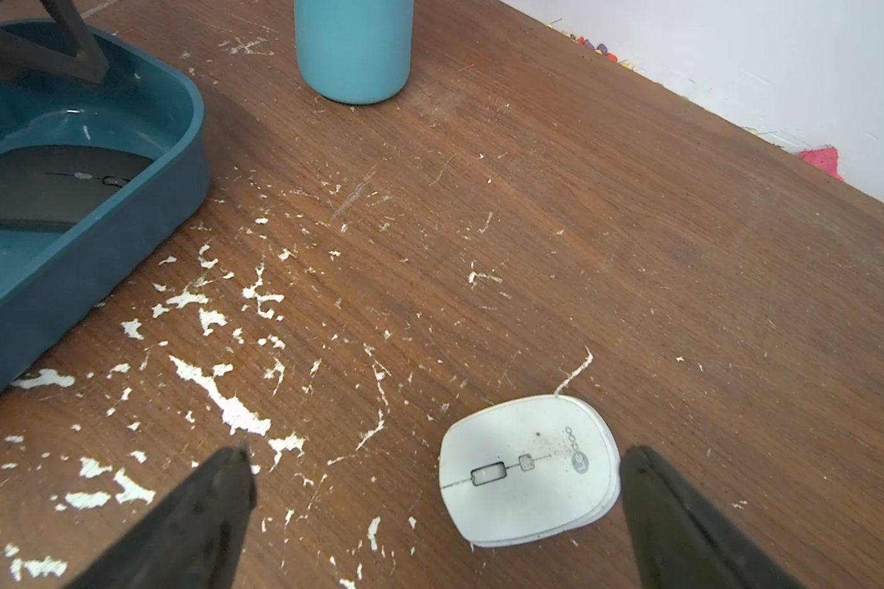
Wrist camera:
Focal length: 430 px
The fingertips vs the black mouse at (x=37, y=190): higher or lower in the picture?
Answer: Lower.
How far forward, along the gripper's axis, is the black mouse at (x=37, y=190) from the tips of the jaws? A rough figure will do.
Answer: 7 inches.
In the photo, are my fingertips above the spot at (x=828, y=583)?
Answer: Yes.
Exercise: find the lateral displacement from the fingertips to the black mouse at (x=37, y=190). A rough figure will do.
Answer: 9 inches to the left.
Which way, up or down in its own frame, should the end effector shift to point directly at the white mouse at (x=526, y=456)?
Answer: Down.
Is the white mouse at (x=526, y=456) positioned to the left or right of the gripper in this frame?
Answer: Right.
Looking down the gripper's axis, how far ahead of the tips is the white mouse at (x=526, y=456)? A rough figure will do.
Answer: 3 inches.
